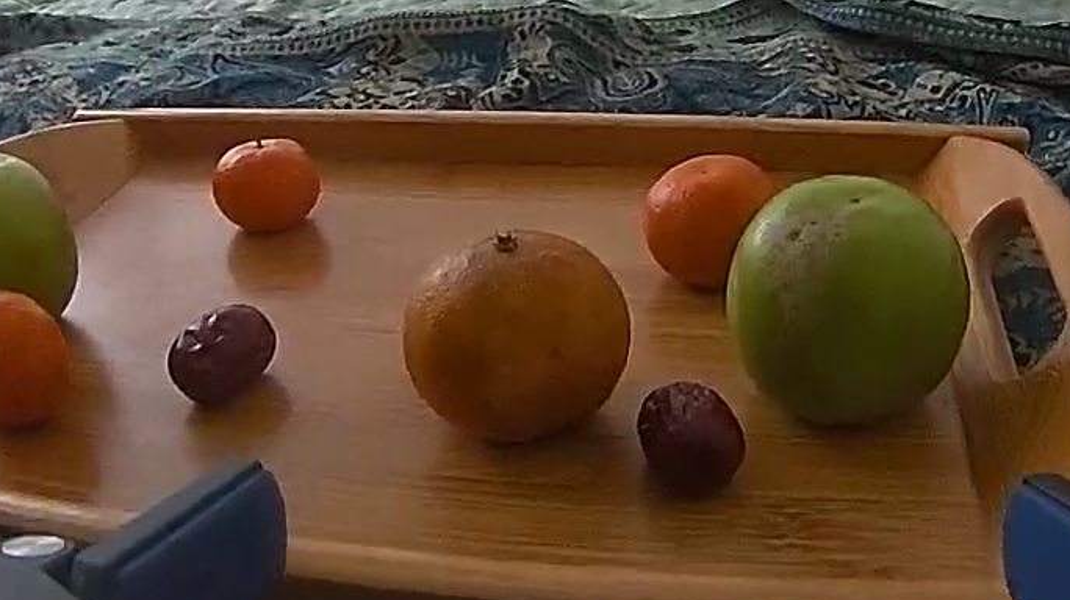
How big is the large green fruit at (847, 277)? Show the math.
Actual size ≈ 5.8 cm
Edge pixels: (847, 177), (847, 425)
Size in pixels = 425 - 177 = 248 px
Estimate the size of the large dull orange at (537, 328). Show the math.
Actual size ≈ 5.1 cm
Edge pixels: (413, 382), (622, 293)
Size in pixels = √((622 - 413)² + (382 - 293)²) = 227 px
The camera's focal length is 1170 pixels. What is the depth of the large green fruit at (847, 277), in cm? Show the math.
Distance = focal length × actual size / size in pixels = 1170 × 5.8 / 248 = 27.4 cm
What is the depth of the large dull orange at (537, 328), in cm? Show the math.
Distance = focal length × actual size / size in pixels = 1170 × 5.1 / 227 = 26.3 cm
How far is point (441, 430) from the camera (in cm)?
27.6
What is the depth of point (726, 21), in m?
0.64
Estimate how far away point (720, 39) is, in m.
0.62
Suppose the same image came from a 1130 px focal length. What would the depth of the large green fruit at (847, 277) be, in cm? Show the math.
Distance = focal length × actual size / size in pixels = 1130 × 5.8 / 248 = 26.4 cm
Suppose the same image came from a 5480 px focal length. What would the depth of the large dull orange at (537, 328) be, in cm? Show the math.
Distance = focal length × actual size / size in pixels = 5480 × 5.1 / 227 = 123.1 cm
